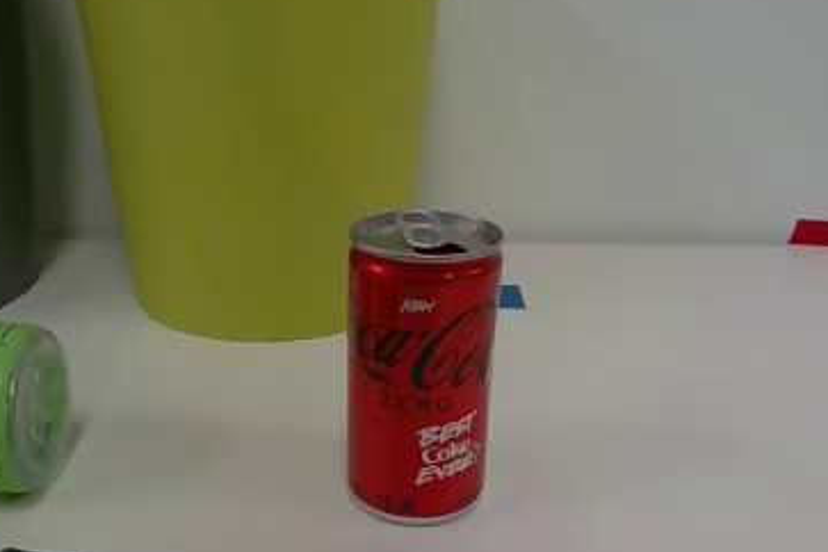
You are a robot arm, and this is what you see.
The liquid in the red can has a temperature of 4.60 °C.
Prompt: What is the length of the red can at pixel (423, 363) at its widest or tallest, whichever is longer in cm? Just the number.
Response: 11.1

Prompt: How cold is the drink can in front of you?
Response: Can't tell from a photo.

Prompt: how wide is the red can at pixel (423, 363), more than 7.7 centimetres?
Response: no

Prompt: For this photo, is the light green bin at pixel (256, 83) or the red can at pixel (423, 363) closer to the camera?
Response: red can

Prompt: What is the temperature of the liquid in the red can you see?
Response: The liquid in the red can is at 4.60 °C.

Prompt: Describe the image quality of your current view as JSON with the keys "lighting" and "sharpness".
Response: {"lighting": "somewhat dim and even", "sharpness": "slightly soft"}

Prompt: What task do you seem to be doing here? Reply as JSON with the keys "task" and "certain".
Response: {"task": "possibly approaching the red can to pick it up", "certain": false}

